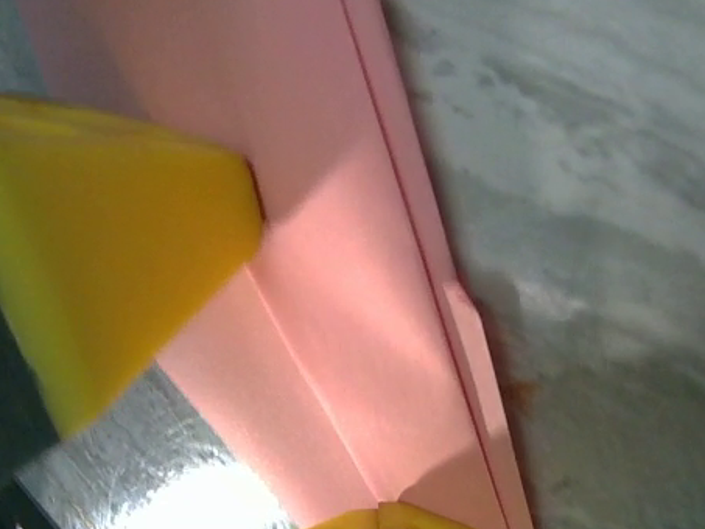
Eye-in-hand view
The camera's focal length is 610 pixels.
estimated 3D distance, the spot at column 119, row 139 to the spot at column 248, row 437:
0.066 metres
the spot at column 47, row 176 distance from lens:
0.064 metres
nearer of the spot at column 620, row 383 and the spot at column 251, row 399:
the spot at column 620, row 383
